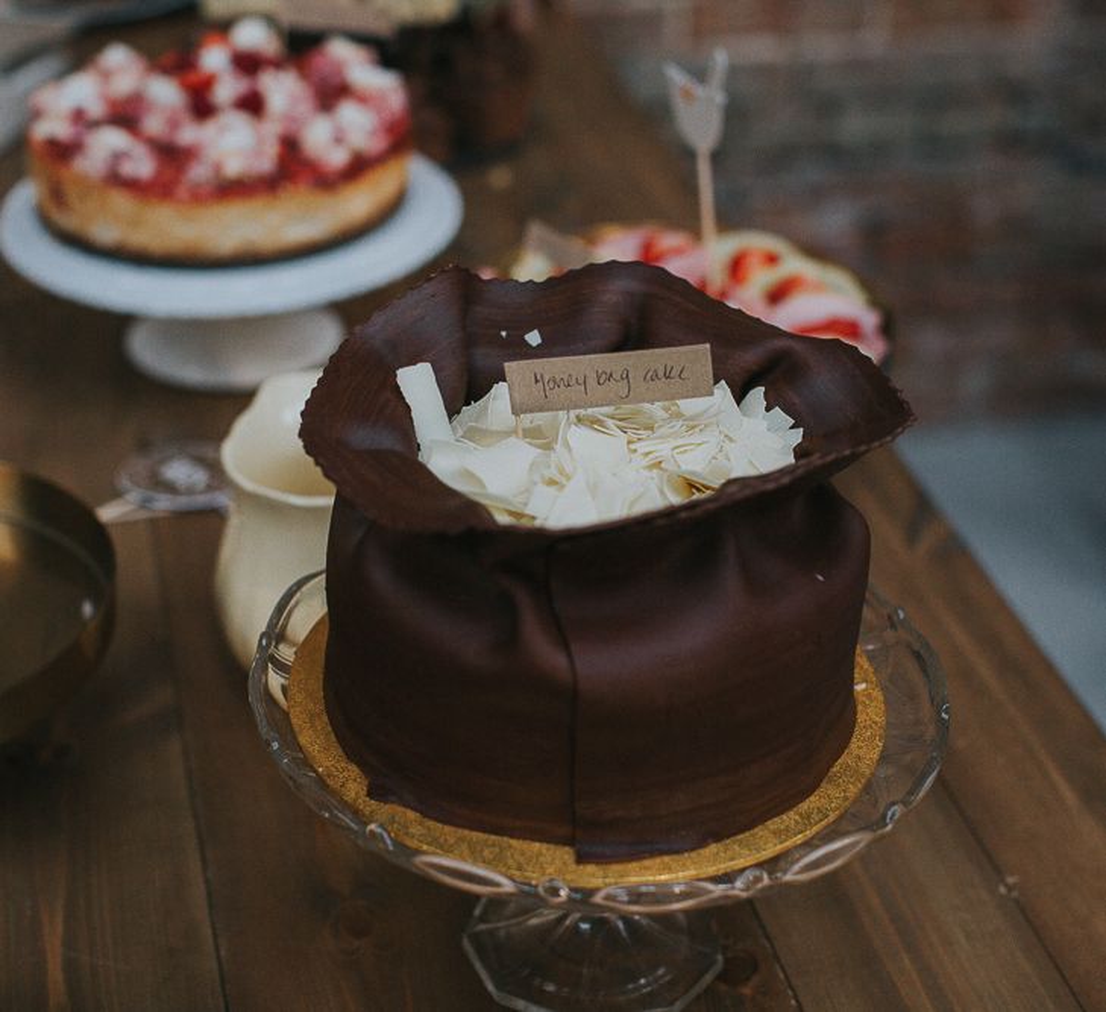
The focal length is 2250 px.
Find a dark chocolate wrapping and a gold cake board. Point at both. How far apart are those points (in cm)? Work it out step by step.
Dark chocolate wrapping: pixel (603, 610), depth ≈ 88.5 cm
Gold cake board: pixel (557, 854), depth ≈ 90.7 cm
Gap in the image plane ≈ 10.1 cm
Depth gap = 90.7 - 88.5 = 2.2 cm
Straight-line distance = sqrt(gap in the image plane^2 + depth gap^2) = sqrt(10.1^2 + 2.2^2) = 10.3 cm
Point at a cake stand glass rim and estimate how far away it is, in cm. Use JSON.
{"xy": [789, 865], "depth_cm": 90.2}
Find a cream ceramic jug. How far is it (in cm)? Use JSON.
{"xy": [267, 510], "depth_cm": 111.1}
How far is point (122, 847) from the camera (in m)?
1.09
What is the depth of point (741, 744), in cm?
90.9
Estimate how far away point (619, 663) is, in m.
0.88
